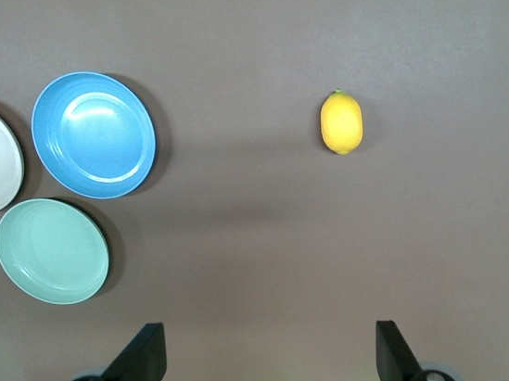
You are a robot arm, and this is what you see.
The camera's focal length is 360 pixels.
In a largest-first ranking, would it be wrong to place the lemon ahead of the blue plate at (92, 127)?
yes
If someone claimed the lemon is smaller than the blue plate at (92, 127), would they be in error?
no
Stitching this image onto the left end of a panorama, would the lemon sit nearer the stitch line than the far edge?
yes
